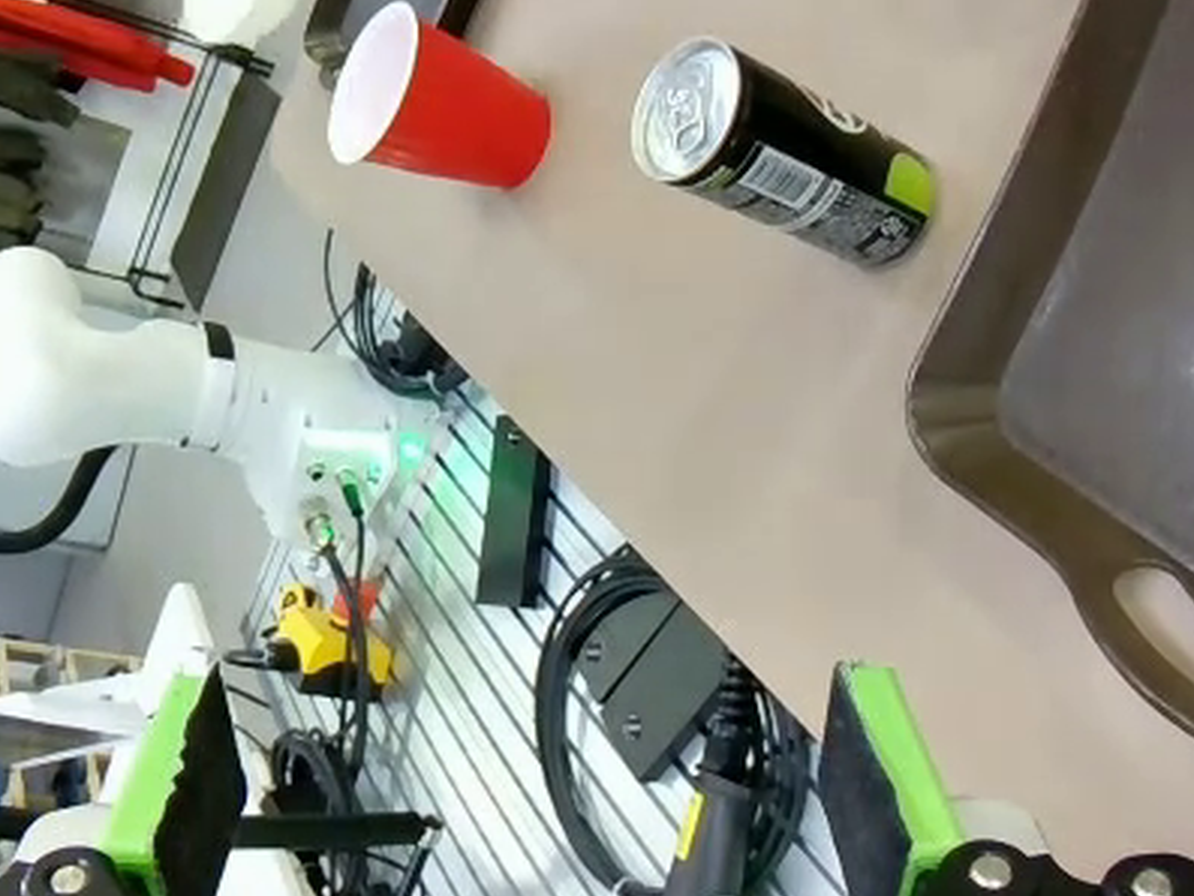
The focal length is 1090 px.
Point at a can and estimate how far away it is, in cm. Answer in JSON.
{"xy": [726, 130], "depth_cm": 33.7}
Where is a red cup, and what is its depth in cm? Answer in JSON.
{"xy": [425, 106], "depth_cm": 56.7}
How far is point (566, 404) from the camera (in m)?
0.566
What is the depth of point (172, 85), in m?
3.431
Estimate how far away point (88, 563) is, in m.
3.930
